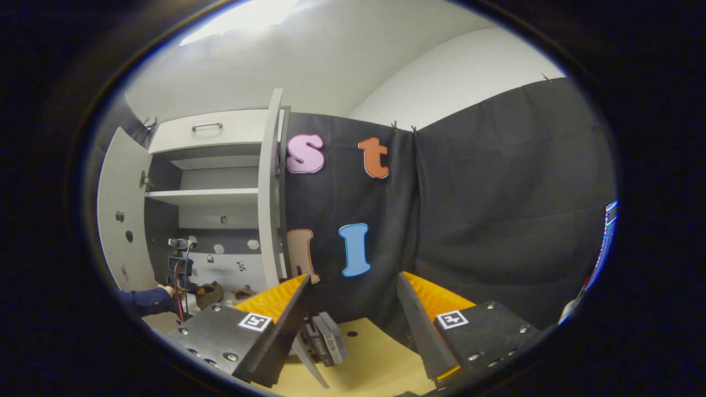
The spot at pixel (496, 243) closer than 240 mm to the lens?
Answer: No
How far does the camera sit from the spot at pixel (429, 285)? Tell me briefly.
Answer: About 115 mm.
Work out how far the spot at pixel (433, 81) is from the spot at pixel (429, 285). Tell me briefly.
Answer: 1690 mm or so.
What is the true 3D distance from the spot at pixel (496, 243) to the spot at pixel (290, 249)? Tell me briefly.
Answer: That's roughly 864 mm.
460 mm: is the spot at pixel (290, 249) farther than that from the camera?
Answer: Yes
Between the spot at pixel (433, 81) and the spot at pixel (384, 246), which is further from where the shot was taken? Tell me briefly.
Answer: That's the spot at pixel (433, 81).
